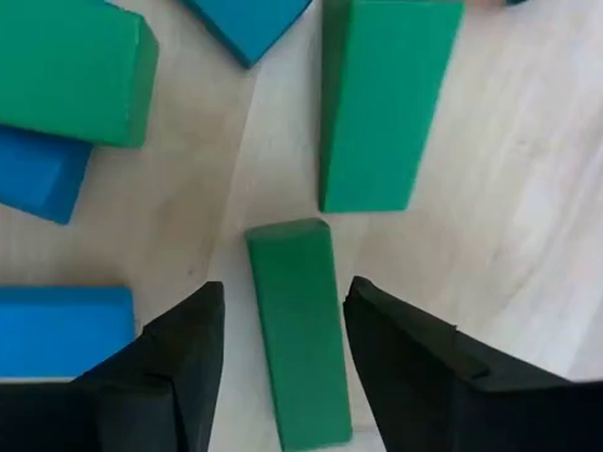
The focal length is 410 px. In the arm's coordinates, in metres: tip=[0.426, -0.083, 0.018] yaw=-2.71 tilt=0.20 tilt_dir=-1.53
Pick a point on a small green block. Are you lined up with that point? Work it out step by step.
Small green block: at (298, 329)
Going straight down, the gripper lands at: (282, 286)
Gap right in the image ≈ 0.005 m
Gap up in the image ≈ -0.015 m
Image right, in the arm's axes = (cos(yaw), sin(yaw)) = (cos(-2.71), sin(-2.71)) = (-0.908, -0.418)
Image up, in the arm's axes = (-sin(yaw), cos(yaw)) = (0.418, -0.908)
Move = gap right × image right + gap up × image up = 0.005 × (-0.908, -0.418) + (-0.015) × (0.418, -0.908) = (-0.011, 0.012) m
Goal = tip + move = (0.426, -0.083) + (-0.011, 0.012) = (0.415, -0.071) m
Length of the move = √((-0.011)² + 0.012²) = 0.016 m
Lined up (within 0.02 m)? 0.016 < 0.02, so yes
